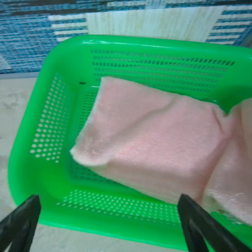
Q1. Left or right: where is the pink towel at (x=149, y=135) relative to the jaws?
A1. right

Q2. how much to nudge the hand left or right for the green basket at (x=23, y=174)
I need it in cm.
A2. left: 10.2 cm

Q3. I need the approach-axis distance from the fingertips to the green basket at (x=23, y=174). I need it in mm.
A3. 68 mm

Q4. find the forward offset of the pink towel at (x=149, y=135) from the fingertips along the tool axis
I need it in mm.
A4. 155 mm

